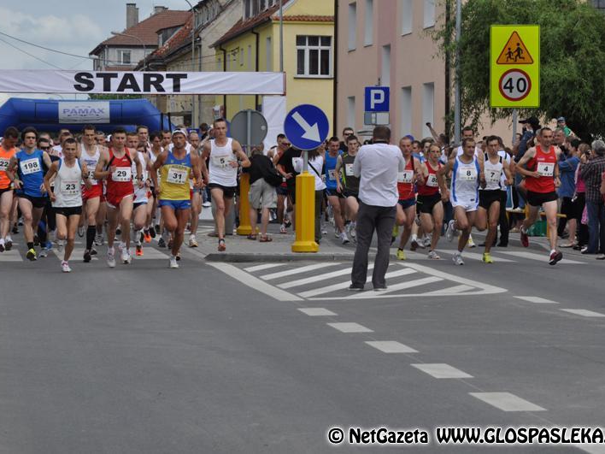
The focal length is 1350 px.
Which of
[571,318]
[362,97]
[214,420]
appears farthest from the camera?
[362,97]

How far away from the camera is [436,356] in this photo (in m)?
9.82

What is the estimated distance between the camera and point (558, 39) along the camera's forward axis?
31.2 m

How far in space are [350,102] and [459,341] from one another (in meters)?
42.1

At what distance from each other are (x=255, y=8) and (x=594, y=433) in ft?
231

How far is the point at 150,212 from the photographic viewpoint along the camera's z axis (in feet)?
71.7

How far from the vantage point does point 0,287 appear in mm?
15463

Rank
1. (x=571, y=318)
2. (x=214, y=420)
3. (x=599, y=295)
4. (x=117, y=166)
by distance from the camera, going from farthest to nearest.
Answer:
(x=117, y=166)
(x=599, y=295)
(x=571, y=318)
(x=214, y=420)

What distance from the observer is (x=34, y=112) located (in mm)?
41324

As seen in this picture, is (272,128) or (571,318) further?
(272,128)

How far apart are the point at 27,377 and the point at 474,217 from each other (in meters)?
11.3

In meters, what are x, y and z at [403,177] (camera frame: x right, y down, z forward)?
(1.46, -0.72, 19.56)

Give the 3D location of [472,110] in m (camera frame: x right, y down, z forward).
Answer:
(4.41, -3.02, 35.15)

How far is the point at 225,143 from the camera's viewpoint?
21461mm

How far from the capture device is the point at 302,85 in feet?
214

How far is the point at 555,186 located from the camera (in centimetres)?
1960

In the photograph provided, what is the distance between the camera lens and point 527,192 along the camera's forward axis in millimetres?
19756

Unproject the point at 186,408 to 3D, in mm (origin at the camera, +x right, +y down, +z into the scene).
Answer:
(-655, 1025, 7644)

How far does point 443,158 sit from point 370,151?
966 centimetres

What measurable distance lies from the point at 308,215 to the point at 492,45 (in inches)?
251

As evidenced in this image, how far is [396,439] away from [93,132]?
42.3ft

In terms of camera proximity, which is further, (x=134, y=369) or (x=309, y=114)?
(x=309, y=114)

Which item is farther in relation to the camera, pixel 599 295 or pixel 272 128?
pixel 272 128
